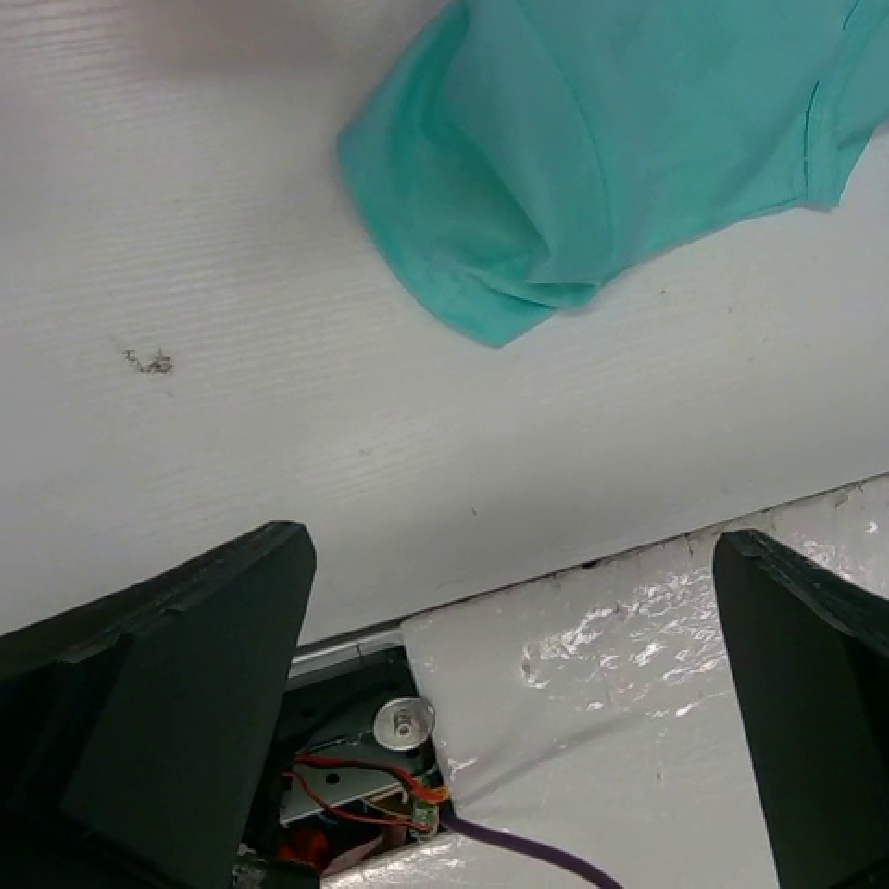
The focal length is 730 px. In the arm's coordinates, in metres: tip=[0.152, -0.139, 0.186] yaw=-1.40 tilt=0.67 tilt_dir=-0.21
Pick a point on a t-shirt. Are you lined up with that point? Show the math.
T-shirt: pixel (601, 130)
Spot straight below the gripper: (409, 392)
Offset right in the picture ~ 0.066 m
Offset up in the picture ~ 0.100 m
Picture right, in the arm's axes = (cos(yaw), sin(yaw)) = (cos(-1.40), sin(-1.40)) = (0.170, -0.985)
Picture up, in the arm's axes = (-sin(yaw), cos(yaw)) = (0.985, 0.170)
Move = offset right * picture right + offset up * picture up = 0.066 * (0.170, -0.985) + 0.100 * (0.985, 0.170) = (0.110, -0.048) m
New position = tip + move = (0.152, -0.139) + (0.110, -0.048) = (0.262, -0.187) m
Length of the move = sqrt(0.110**2 + (-0.048)**2) = 0.120 m
Lined up (within 0.02 m)? 0.120 >= 0.02, so no
